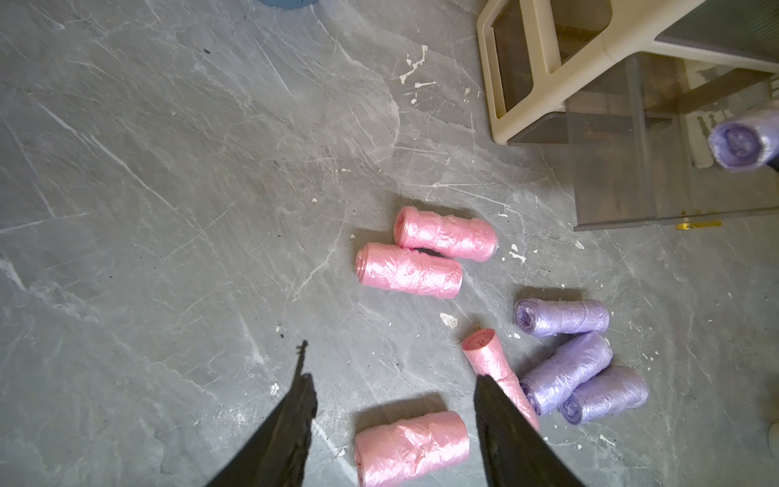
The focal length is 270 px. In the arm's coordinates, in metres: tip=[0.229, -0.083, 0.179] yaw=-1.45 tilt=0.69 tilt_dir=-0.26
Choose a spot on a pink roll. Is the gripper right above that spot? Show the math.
Pink roll: pixel (458, 237)
Where the gripper would land: (338, 323)
Offset right in the image: about 0.109 m
Offset up in the image: about 0.076 m
Image right, in the arm's axes = (cos(yaw), sin(yaw)) = (cos(-1.45), sin(-1.45)) = (0.121, -0.993)
Image up, in the arm's axes = (-sin(yaw), cos(yaw)) = (0.993, 0.121)
Move = offset right * image right + offset up * image up = 0.109 * (0.121, -0.993) + 0.076 * (0.993, 0.121) = (0.089, -0.099) m
Goal = tip + move = (0.229, -0.083) + (0.089, -0.099) = (0.318, -0.182) m
Length of the move = sqrt(0.089^2 + (-0.099)^2) = 0.133 m
Lined up (within 0.02 m)? 0.133 >= 0.02, so no
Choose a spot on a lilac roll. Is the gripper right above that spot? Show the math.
Lilac roll: pixel (580, 359)
Where the gripper would land: (338, 323)
Offset right in the image: about 0.253 m
Offset up in the image: about -0.040 m
Image right, in the arm's axes = (cos(yaw), sin(yaw)) = (cos(-1.45), sin(-1.45)) = (0.121, -0.993)
Image up, in the arm's axes = (-sin(yaw), cos(yaw)) = (0.993, 0.121)
Move = offset right * image right + offset up * image up = 0.253 * (0.121, -0.993) + (-0.040) * (0.993, 0.121) = (-0.009, -0.256) m
Goal = tip + move = (0.229, -0.083) + (-0.009, -0.256) = (0.220, -0.339) m
Length of the move = sqrt((-0.009)^2 + (-0.256)^2) = 0.256 m
Lined up (within 0.02 m)? 0.256 >= 0.02, so no
